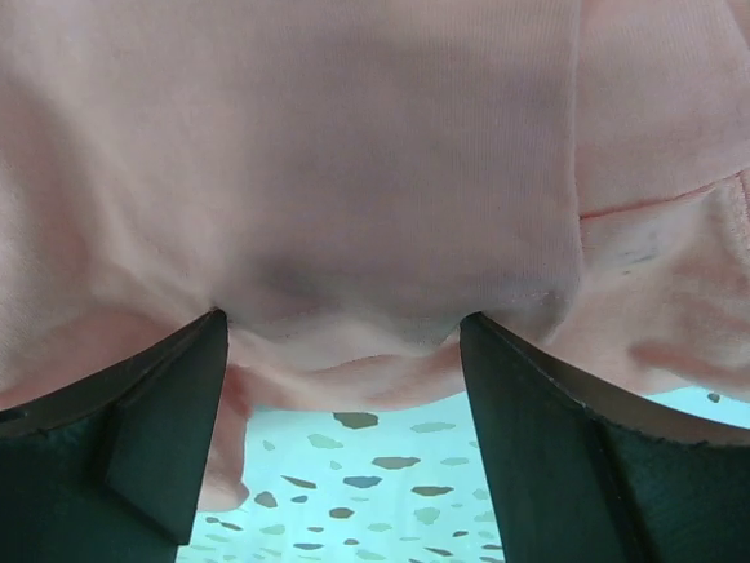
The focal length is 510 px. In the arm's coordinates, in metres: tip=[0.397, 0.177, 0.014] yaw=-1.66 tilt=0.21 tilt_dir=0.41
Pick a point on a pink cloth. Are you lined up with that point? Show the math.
Pink cloth: at (353, 146)
Going straight down, the gripper lands at: (342, 322)
Gap right in the picture ≈ 0.003 m
Gap up in the picture ≈ 0.056 m
Picture right, in the arm's axes = (cos(yaw), sin(yaw)) = (cos(-1.66), sin(-1.66)) = (-0.089, -0.996)
Picture up, in the arm's axes = (-sin(yaw), cos(yaw)) = (0.996, -0.089)
Move = gap right × picture right + gap up × picture up = 0.003 × (-0.089, -0.996) + 0.056 × (0.996, -0.089) = (0.056, -0.008) m
Goal = tip + move = (0.397, 0.177) + (0.056, -0.008) = (0.453, 0.169) m
Length of the move = √(0.056² + (-0.008)²) = 0.057 m
Lined up (within 0.02 m)? 0.057 ≥ 0.02, so no
